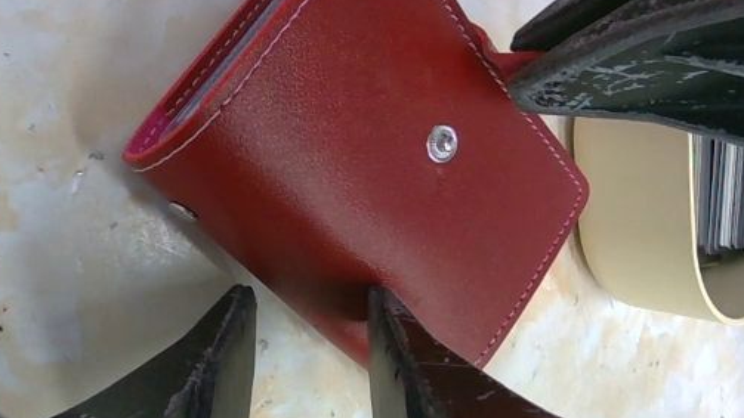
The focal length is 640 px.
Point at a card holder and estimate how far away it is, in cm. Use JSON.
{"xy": [346, 152], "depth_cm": 13.6}
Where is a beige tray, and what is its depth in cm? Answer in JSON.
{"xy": [635, 157], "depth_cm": 19.8}
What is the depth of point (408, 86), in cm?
14.0
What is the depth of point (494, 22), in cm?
19.9
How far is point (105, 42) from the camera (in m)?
0.13
